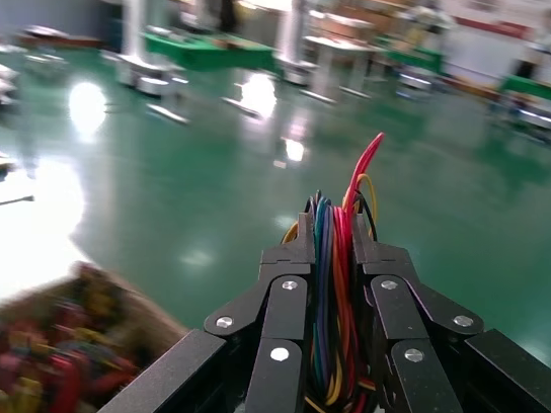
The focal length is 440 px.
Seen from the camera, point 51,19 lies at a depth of 4501 mm.
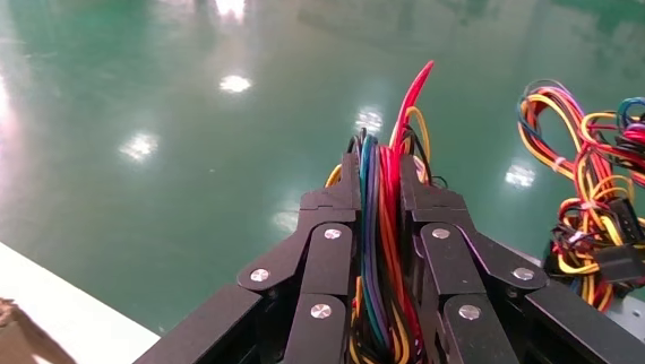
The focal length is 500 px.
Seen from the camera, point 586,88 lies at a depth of 2509 mm.
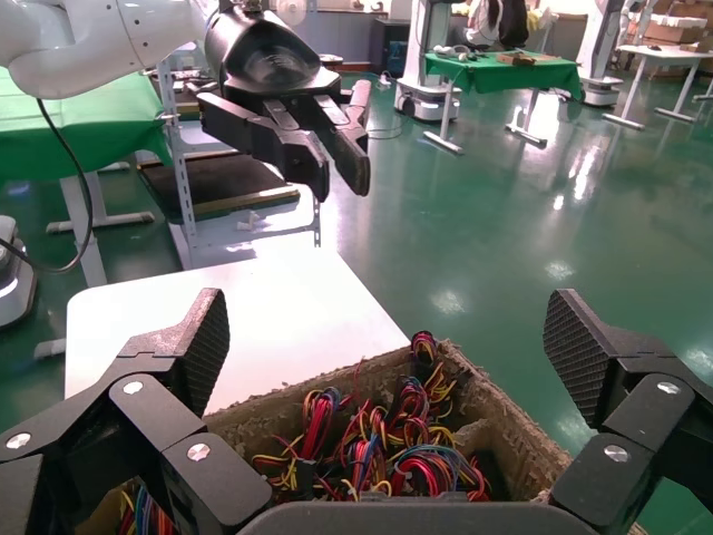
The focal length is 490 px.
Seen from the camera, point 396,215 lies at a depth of 2703 mm.
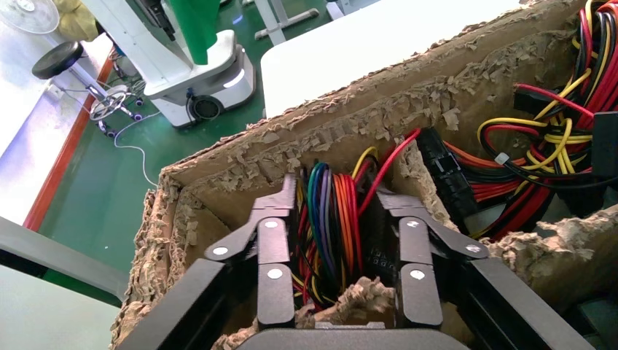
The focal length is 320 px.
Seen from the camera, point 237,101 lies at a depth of 1911 mm.
